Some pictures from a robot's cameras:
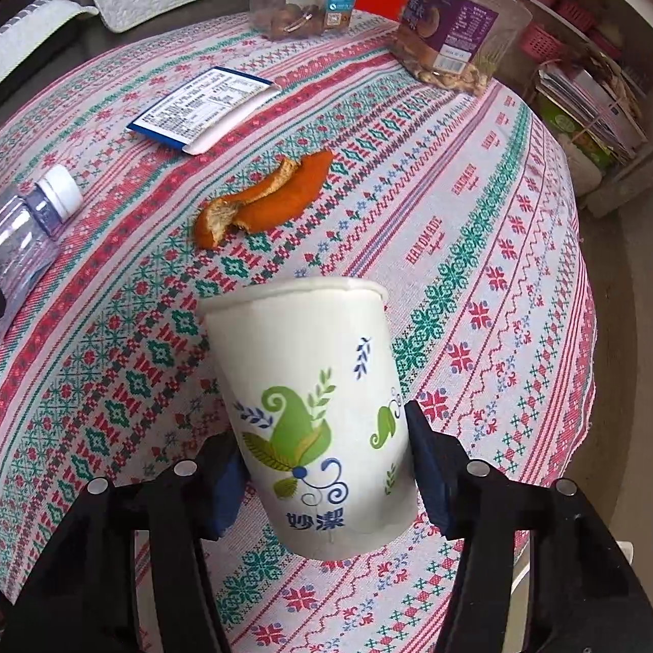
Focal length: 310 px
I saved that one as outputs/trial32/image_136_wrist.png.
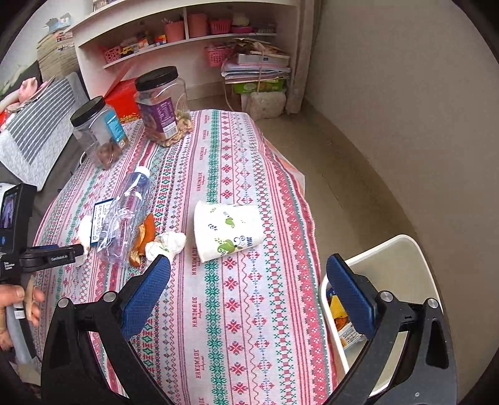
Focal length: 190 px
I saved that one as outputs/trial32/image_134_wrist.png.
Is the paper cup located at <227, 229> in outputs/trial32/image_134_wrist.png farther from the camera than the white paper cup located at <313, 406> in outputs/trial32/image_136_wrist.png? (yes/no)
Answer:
Yes.
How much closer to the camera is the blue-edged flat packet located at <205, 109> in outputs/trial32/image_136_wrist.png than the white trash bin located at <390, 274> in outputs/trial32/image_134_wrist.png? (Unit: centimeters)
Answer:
16.0
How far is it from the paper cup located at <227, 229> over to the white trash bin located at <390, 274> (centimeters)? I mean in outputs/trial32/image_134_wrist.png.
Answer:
36.2
